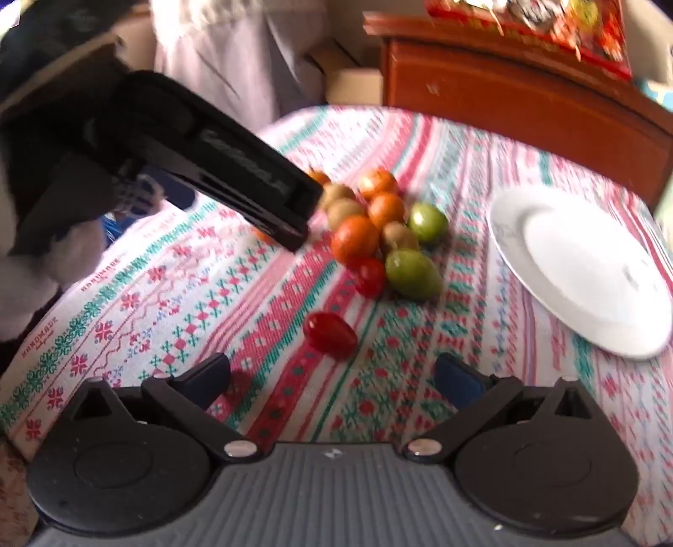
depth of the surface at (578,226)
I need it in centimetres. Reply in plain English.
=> In this image, the depth of the surface at (578,226) is roughly 23.7 centimetres.
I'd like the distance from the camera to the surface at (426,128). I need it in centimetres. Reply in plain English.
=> Seen from the camera, the surface at (426,128) lies at a depth of 36.0 centimetres.
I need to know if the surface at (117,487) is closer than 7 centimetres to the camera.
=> Yes
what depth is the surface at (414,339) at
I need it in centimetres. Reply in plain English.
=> The surface at (414,339) is at a depth of 16.6 centimetres.
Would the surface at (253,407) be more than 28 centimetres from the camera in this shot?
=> No
